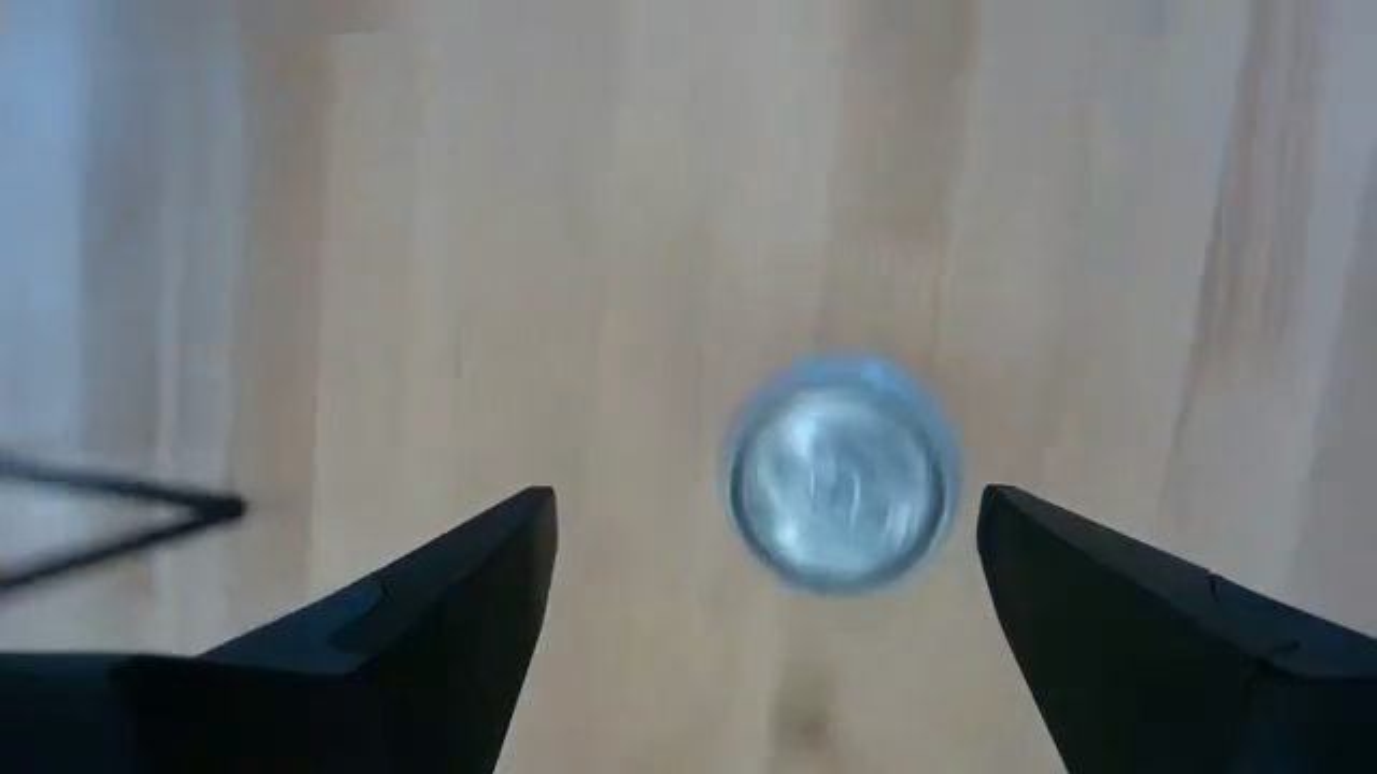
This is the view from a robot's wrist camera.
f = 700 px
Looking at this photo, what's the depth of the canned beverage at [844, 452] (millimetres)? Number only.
288
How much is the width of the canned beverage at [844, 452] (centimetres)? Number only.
9.8
